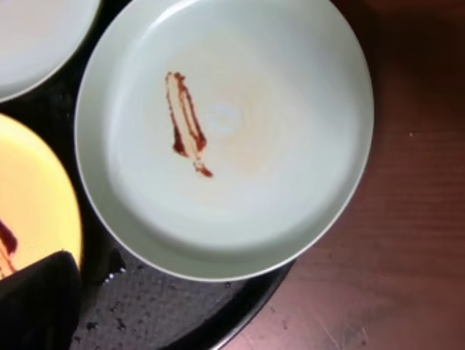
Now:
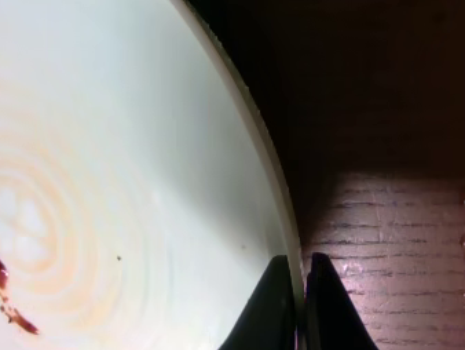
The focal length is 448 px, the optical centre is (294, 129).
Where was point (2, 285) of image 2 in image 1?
[199, 150]
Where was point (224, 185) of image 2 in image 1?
[323, 98]
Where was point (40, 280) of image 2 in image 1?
[223, 145]
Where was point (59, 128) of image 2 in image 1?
[255, 75]
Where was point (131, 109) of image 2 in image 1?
[289, 68]
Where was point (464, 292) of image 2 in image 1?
[413, 171]
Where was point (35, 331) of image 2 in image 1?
[210, 175]
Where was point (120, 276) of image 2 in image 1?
[267, 140]
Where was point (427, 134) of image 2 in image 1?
[398, 99]
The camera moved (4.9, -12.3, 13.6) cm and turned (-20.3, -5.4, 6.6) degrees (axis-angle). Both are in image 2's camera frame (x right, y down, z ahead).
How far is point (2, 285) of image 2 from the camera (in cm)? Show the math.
Match in image 1: (199, 150)
Lens distortion: small
With the camera's turn undone = (199, 150) rotated by (20.3, 5.4, -6.6) degrees = (233, -3)
Shift in y = -3 − 285 = -288 px
Pixels from centre = -3 − 129 = -132 px
Depth = (focal length × move down − pixels from centre × move ahead) / shift = (448 × (-12.3) − (-132) × 13.6) / (-288) = (-5510.4 − (-1795.2)) / (-288) = -3715.2 / (-288) = 12.9 cm
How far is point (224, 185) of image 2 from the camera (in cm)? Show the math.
Match in image 1: (323, 98)
Lens distortion: small
With the camera's turn undone = (323, 98) rotated by (20.3, 5.4, -6.6) degrees = (357, -80)
Shift in y = -80 − 185 = -265 px
Pixels from centre = -80 − 129 = -209 px
Depth = (focal length × move down − pixels from centre × move ahead) / shift = (448 × (-12.3) − (-209) × 13.6) / (-265) = (-5510.4 − (-2842.4)) / (-265) = -2668 / (-265) = 10.1 cm
